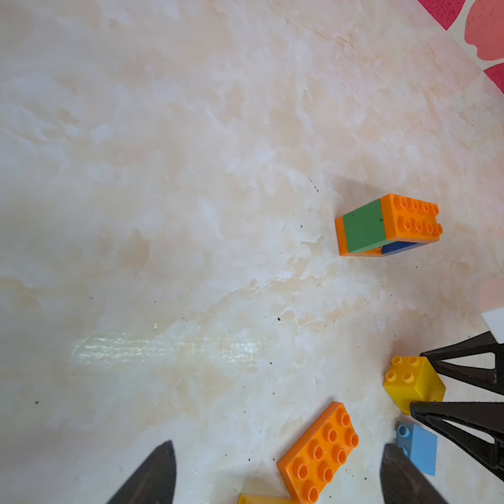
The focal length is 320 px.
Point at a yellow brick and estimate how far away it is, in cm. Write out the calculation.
Location: (412, 382)
Edges: (391, 397), (433, 368)
Apparent size = √((433 − 391)² + (397 − 368)²) = 51 px
Real size ≈ 4.2 cm
Distance = focal length × real size ÷ apparent size = 320 × 4.2 ÷ 51 = 26.4 cm
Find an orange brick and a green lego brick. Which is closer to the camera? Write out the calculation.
Orange brick: pixel (314, 459), depth ≈ 20.8 cm
Green lego brick: pixel (364, 227), depth ≈ 25.7 cm
Comparison: 20.8 < 25.7
Closer to the camera: orange brick
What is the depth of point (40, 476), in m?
0.14
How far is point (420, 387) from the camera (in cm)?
26.2
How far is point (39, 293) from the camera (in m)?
0.15
